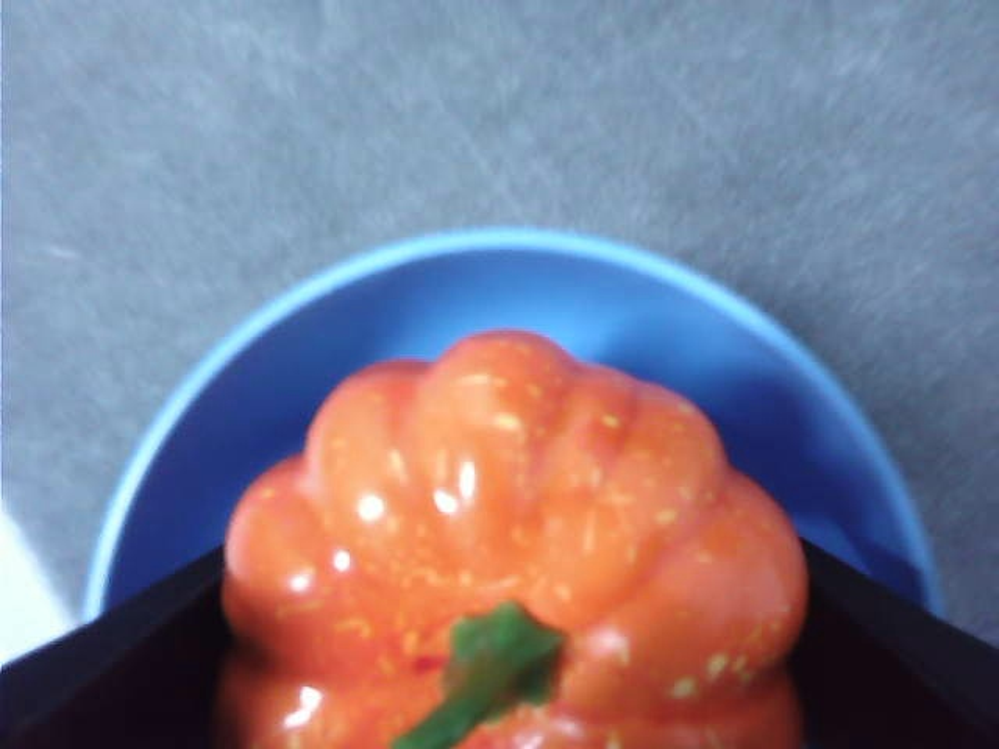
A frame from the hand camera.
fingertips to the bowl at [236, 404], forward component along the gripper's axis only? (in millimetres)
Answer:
13 mm.
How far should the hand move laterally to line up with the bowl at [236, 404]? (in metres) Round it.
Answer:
0.05 m left.
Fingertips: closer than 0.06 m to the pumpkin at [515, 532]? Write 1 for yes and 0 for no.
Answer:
1
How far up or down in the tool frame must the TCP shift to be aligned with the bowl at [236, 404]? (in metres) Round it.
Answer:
0.02 m up.
